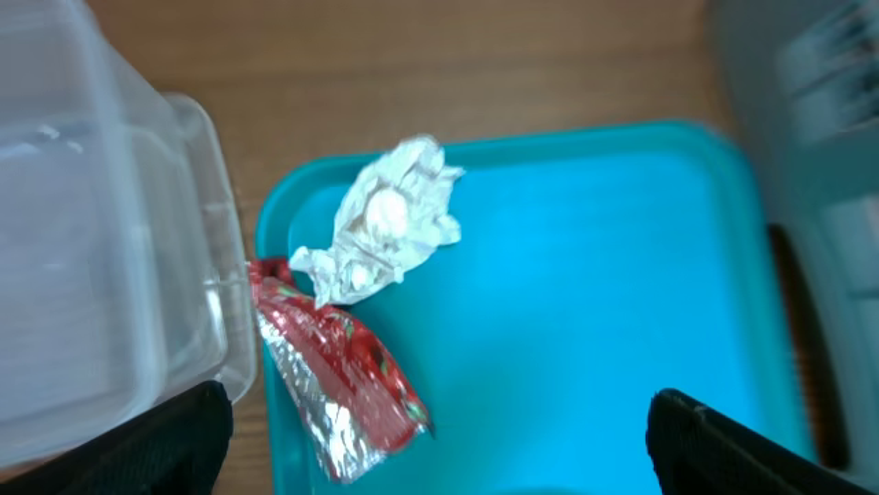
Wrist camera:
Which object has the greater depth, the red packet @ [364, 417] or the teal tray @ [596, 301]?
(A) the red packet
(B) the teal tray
B
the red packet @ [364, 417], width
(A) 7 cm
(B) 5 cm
B
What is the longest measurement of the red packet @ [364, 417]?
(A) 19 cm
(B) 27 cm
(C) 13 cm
C
